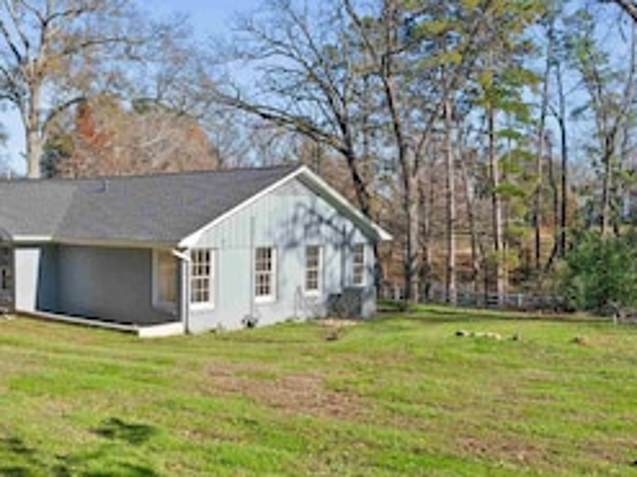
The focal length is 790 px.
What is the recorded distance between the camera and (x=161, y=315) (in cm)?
1638

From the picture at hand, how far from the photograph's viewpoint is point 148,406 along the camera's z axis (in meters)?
8.12

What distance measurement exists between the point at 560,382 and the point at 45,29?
26.4 metres

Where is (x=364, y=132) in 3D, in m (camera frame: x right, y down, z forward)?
(1.57, -3.77, 28.80)

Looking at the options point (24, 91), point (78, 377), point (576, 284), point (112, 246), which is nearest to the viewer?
point (78, 377)

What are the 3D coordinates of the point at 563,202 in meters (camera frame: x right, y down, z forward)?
(9.94, -1.43, 33.51)

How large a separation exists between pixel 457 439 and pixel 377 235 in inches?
502

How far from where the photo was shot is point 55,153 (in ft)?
141

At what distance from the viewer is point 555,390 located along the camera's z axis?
30.9ft

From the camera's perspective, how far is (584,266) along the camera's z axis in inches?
820

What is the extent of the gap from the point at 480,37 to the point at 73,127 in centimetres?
2405

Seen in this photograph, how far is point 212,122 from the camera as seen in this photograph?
103ft

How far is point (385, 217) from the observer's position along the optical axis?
3439cm

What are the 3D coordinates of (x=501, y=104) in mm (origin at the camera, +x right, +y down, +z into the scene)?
(6423, -4744, 29062)

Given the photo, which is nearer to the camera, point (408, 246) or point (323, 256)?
point (323, 256)

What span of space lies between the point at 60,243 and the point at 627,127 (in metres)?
24.5

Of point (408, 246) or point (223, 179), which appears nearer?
point (223, 179)

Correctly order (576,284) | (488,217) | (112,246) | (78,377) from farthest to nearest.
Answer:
(488,217), (576,284), (112,246), (78,377)

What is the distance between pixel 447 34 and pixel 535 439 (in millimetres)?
22333

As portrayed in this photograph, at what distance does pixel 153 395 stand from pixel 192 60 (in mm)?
22316

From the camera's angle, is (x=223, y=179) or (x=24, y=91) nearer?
(x=223, y=179)

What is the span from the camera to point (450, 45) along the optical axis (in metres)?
27.6

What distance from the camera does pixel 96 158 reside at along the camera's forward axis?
42190mm
